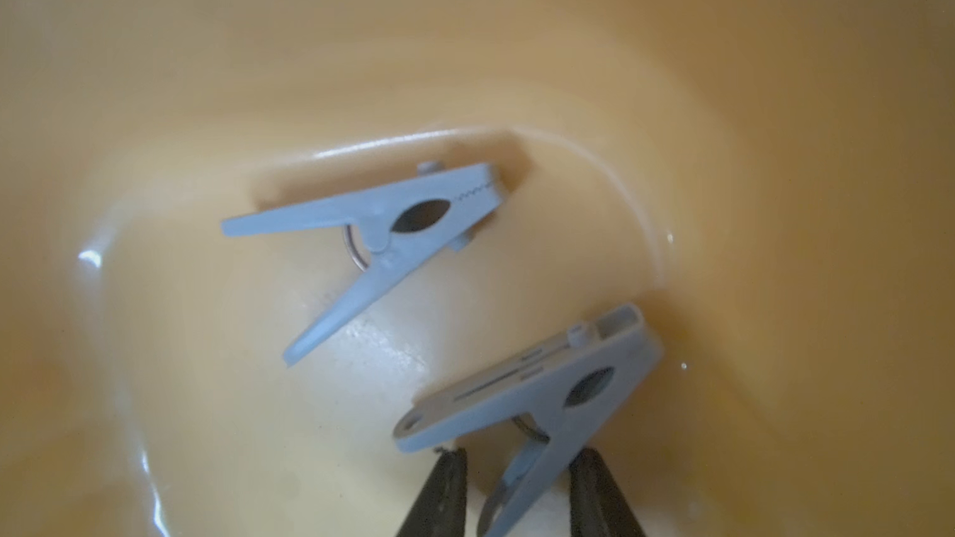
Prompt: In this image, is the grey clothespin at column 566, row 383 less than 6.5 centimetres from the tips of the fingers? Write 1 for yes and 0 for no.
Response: 1

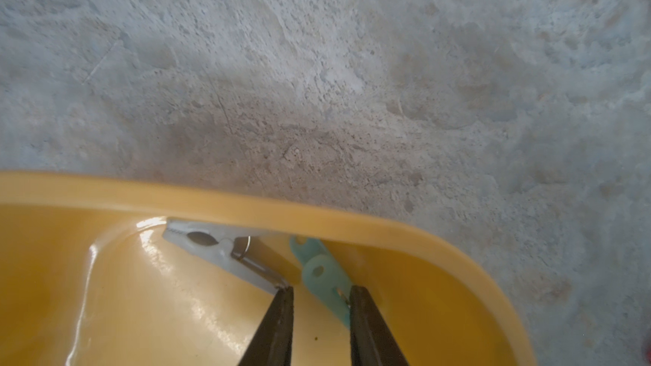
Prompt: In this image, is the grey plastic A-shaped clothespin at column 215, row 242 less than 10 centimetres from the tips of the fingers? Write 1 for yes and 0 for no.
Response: 1

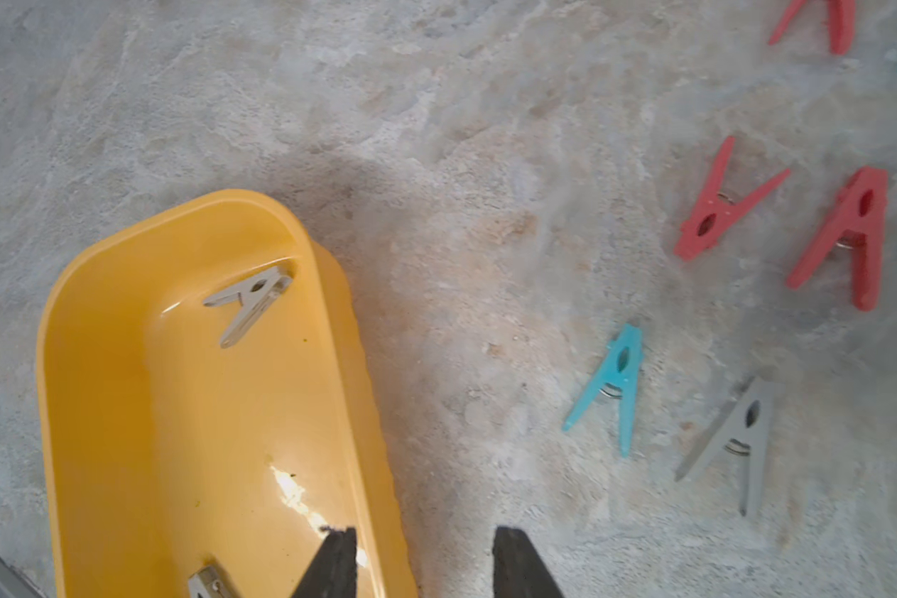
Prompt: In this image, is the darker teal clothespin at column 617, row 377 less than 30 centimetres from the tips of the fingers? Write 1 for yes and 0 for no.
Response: 1

